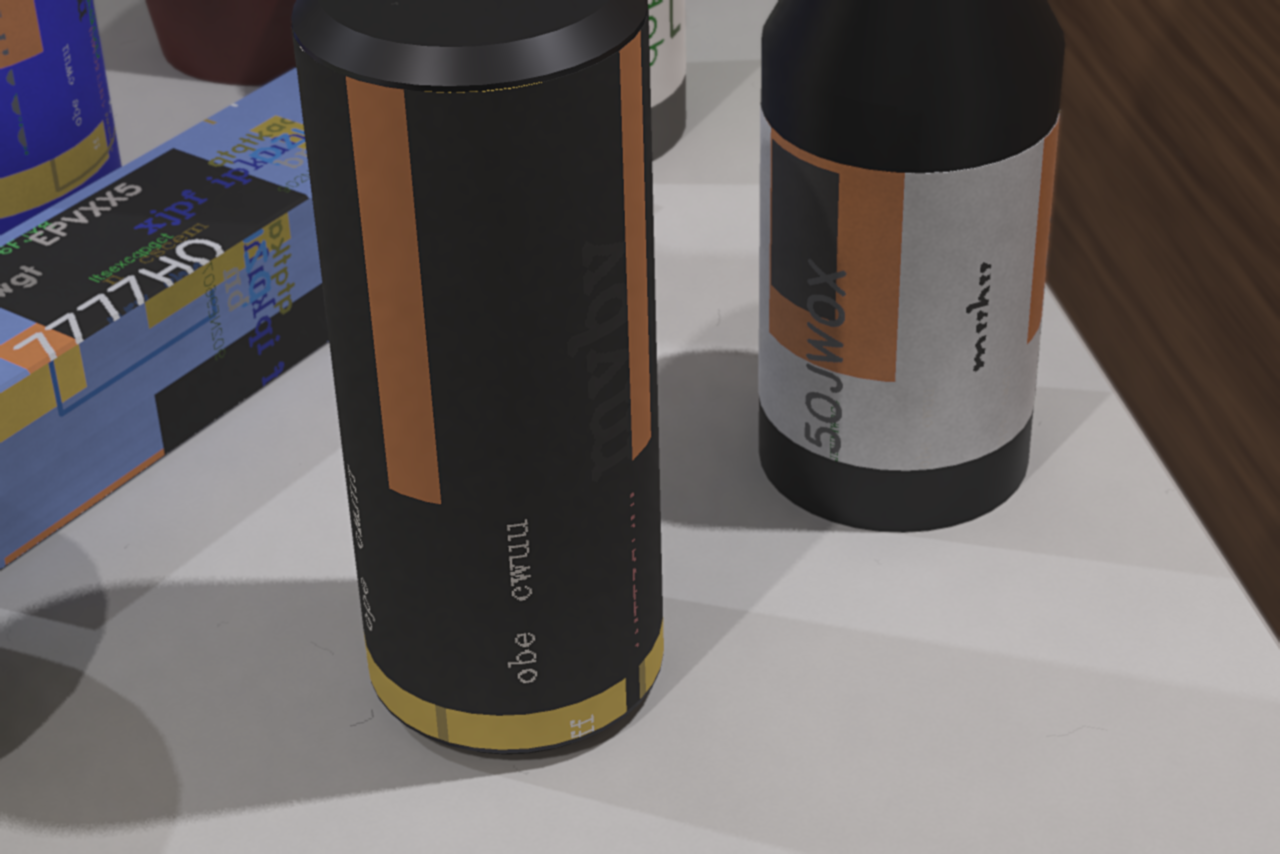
Q1. Estimate the distance that separates the can at (493, 353) and the spot at pixel (75, 416). [cm] Leave out the unit.
A1. 13.4

Q2. Find the distance between the can at (493, 353) and the camera. [cm] Leave out the unit.
A2. 35.2

Q3. what is distance of the spot at pixel (607, 716) to the camera
[cm] Leave out the unit.
A3. 40.2

